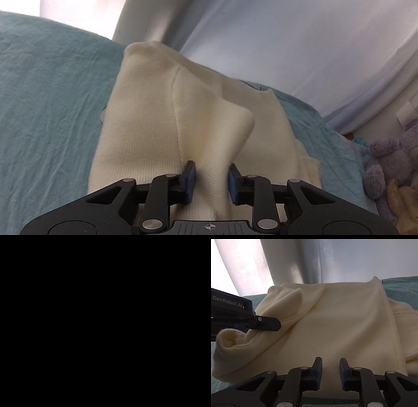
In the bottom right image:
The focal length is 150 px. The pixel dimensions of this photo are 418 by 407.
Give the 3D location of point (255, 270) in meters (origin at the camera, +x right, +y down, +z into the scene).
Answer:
(-0.203, -0.177, 0.471)

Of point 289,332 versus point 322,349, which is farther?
point 289,332

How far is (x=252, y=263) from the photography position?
0.455 meters

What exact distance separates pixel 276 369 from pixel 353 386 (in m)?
0.108

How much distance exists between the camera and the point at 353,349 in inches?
6.76

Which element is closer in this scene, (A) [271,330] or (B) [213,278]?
(A) [271,330]

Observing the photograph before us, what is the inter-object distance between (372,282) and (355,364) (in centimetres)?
23.0

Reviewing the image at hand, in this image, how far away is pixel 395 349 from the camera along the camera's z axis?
0.157m

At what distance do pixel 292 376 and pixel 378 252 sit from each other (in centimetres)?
42.0

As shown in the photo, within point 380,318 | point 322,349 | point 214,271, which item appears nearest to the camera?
point 322,349

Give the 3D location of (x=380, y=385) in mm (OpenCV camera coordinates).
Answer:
(38, 37, 79)

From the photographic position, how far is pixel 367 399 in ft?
0.191

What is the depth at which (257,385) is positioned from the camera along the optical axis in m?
0.079

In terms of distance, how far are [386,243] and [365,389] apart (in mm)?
422

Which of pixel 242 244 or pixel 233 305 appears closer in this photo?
pixel 233 305

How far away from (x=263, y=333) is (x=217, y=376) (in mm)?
83

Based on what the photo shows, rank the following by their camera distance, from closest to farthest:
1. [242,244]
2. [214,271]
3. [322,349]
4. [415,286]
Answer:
[322,349], [415,286], [242,244], [214,271]

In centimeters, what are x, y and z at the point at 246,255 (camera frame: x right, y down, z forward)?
(-22.9, -22.1, 43.5)

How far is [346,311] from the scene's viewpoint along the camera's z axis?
0.246 meters

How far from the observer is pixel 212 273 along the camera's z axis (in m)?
0.497

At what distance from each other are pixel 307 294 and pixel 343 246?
0.200 meters

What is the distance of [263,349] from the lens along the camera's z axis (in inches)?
7.08

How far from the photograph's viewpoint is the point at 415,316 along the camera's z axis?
0.189 m
